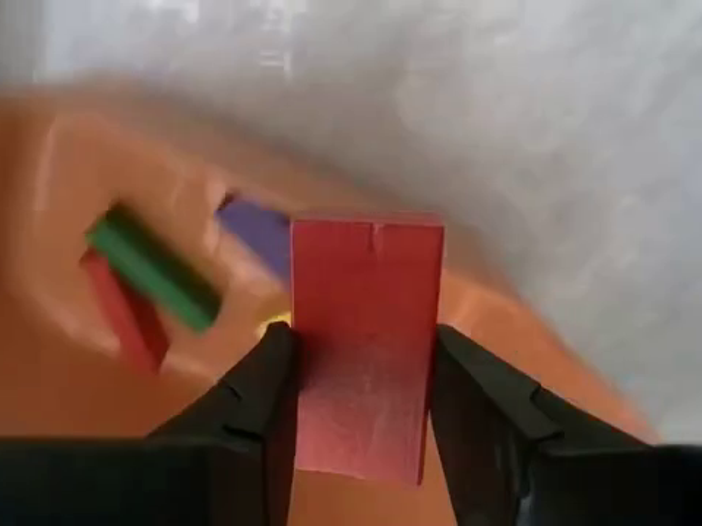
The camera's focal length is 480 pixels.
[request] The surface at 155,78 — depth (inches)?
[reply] Approximately 7.8 in.
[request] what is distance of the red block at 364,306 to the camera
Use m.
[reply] The depth is 0.095 m.
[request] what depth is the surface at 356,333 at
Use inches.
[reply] The depth is 3.8 in.
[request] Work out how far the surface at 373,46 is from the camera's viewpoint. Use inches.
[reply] Looks like 7.7 in.
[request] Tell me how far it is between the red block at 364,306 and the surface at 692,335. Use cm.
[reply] roughly 26.8 cm
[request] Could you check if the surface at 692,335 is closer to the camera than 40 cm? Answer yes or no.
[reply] yes
